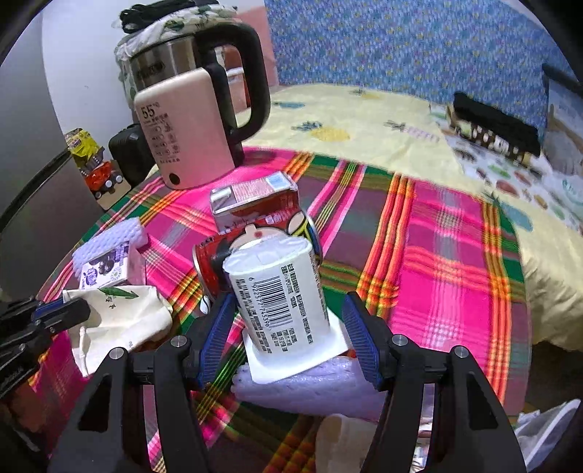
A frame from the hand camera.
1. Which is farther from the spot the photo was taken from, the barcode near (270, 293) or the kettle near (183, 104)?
The kettle sits farther back.
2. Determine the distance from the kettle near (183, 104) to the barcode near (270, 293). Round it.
Somewhere around 25 centimeters.
